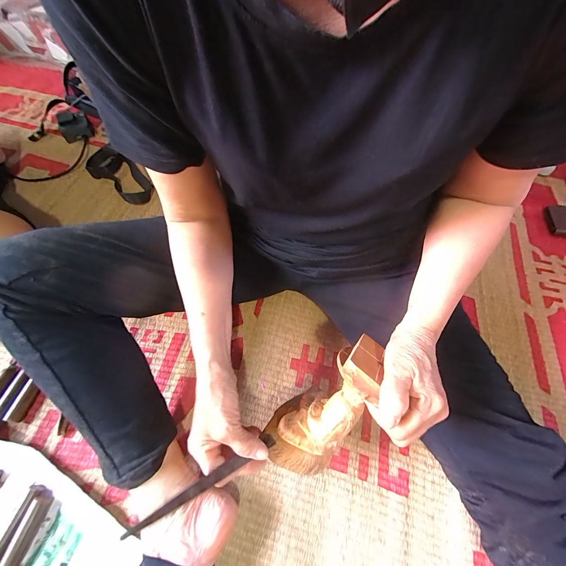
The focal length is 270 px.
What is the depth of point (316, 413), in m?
0.289
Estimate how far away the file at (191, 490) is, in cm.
28.3
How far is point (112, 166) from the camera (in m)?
0.640
